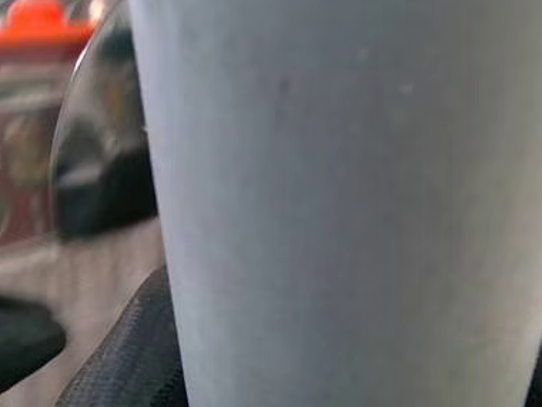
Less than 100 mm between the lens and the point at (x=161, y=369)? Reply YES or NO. YES
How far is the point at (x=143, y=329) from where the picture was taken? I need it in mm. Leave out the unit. 69
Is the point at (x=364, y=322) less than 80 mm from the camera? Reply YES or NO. YES
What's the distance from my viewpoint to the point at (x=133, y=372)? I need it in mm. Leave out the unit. 63
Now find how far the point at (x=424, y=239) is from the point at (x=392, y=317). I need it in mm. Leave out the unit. 8
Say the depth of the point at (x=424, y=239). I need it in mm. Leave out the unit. 49
